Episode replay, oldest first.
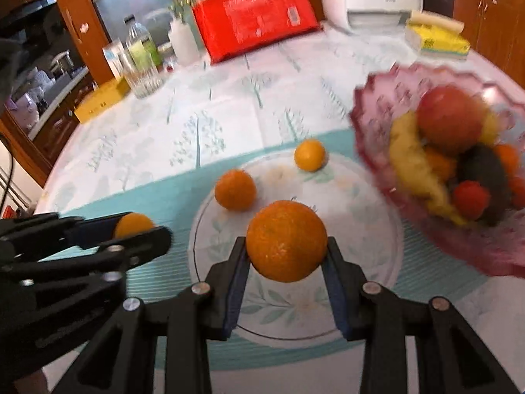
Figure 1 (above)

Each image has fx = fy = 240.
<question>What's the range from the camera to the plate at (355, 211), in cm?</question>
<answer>21.5</answer>
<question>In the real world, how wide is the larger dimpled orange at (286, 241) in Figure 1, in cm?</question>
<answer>3.7</answer>
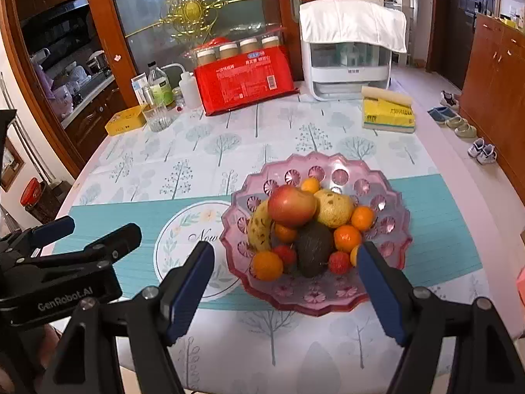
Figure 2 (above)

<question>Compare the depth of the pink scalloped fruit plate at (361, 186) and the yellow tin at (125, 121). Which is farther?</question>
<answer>yellow tin</answer>
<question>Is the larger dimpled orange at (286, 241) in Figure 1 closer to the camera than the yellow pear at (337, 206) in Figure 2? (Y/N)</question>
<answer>Y</answer>
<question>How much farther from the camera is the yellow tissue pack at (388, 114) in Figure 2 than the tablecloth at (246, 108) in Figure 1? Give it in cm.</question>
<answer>17.8</answer>
